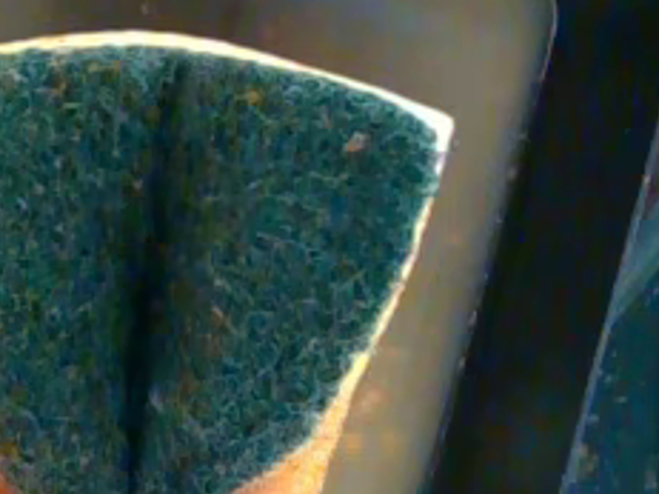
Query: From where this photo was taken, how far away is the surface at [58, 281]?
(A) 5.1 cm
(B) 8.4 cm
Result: B
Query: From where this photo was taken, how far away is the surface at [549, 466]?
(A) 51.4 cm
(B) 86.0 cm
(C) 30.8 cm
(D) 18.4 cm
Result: D
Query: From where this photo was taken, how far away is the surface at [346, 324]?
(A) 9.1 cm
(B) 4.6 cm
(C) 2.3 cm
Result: A
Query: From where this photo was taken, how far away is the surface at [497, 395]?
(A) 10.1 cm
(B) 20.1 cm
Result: B
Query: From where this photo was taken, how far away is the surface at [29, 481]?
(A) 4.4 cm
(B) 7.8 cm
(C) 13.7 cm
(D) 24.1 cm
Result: B
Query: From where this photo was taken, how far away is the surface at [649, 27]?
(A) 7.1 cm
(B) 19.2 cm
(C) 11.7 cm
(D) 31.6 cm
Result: B
